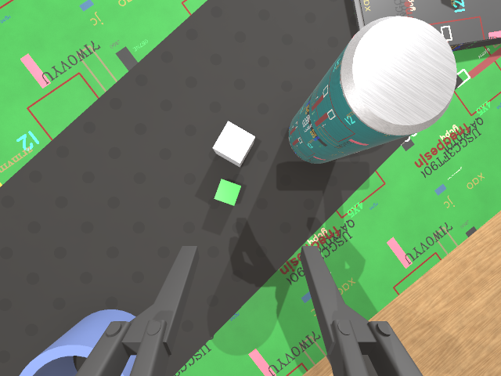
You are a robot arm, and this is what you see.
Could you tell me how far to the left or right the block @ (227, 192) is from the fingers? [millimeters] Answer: Close to 23 millimeters to the left.
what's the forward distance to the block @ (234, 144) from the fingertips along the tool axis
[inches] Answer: The block @ (234, 144): 4.1 inches.
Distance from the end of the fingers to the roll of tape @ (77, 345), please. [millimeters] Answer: The gap is 179 millimeters.
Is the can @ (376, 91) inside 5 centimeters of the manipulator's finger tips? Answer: No
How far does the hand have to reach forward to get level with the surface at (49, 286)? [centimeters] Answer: Approximately 4.9 centimeters.
